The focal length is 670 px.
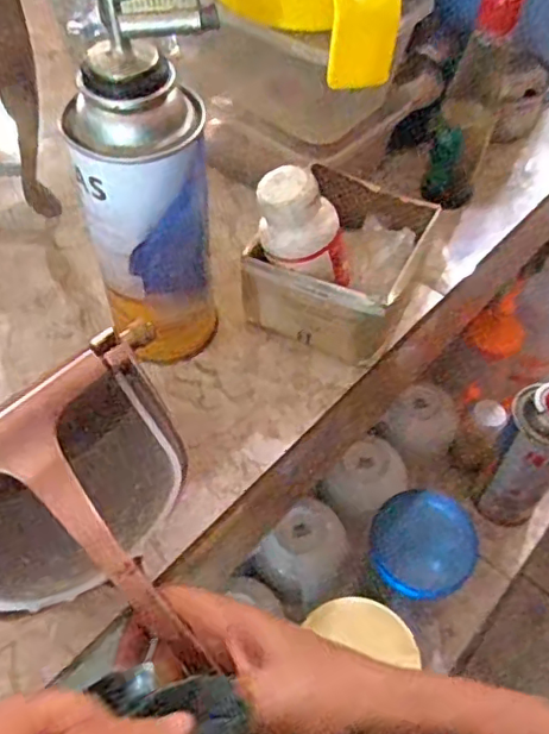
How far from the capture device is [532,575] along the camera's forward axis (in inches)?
54.80

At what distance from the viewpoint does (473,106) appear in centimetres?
47.2

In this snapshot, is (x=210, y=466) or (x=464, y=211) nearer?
(x=210, y=466)

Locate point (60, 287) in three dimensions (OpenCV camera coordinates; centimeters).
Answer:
(-14.6, -5.4, 46.1)

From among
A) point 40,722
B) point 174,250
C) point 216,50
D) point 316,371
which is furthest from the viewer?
point 216,50

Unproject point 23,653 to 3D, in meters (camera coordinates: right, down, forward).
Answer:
(-0.119, 0.136, 0.327)

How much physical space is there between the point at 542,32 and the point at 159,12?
44.5cm

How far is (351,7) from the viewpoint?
0.33 metres

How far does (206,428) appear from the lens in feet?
1.32

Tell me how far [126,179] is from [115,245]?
4.6 cm

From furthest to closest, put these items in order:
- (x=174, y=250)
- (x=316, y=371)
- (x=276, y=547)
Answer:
1. (x=276, y=547)
2. (x=316, y=371)
3. (x=174, y=250)

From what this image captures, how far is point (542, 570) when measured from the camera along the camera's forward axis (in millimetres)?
1396

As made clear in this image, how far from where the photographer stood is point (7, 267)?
467mm

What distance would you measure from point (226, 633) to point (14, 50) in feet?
1.18

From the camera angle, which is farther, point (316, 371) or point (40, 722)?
point (316, 371)

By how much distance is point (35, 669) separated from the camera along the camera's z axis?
325 millimetres

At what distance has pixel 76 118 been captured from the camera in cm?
30.7

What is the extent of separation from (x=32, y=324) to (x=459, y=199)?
1.075ft

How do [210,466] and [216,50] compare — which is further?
[216,50]

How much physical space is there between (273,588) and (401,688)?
31.8 cm

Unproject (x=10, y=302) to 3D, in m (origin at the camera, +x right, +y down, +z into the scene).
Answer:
(-0.175, -0.043, 0.450)

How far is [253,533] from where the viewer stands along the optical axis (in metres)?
0.43
